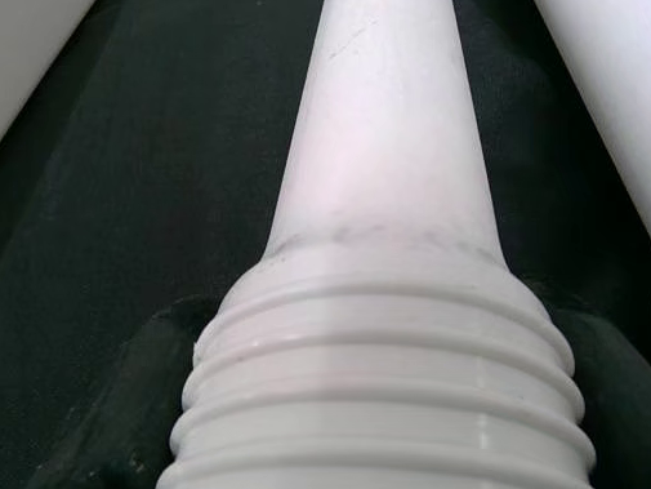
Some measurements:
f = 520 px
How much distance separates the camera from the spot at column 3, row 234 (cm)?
That's 14.5 cm.
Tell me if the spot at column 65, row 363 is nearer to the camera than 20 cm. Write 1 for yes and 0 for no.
1
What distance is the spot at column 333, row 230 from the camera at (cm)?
Its depth is about 6.6 cm.
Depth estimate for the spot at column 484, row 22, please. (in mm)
Close to 175 mm.
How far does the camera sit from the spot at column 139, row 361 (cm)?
Somewhere near 6.5 cm.
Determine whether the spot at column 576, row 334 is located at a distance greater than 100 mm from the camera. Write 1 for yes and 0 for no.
0
